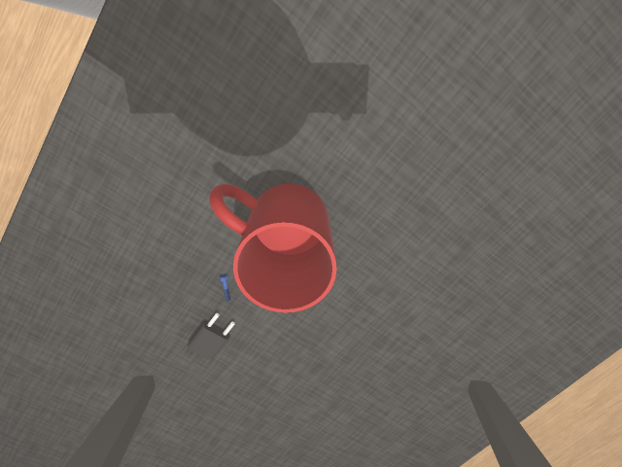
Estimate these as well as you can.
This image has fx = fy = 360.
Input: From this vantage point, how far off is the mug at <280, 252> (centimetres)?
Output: 35.1
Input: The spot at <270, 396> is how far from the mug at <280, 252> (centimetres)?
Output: 19.8
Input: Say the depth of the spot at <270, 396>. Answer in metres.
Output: 0.435
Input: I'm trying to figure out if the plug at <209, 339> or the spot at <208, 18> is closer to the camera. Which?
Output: spot at <208, 18>
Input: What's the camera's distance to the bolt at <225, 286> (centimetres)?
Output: 36.3
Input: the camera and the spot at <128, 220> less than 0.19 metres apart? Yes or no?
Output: No
